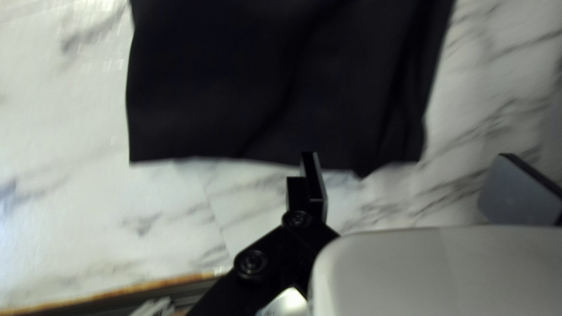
### Which object, pixel <128, 176> or pixel <82, 29>, has more distance to the camera?
Pixel <128, 176>

### Does pixel <221, 61> appear closer to the camera than pixel <272, 236> in this picture?
No

### Give me the range from the camera to pixel <113, 64>.
24.2 cm

### Camera distance of pixel <227, 251>?
32.7 cm

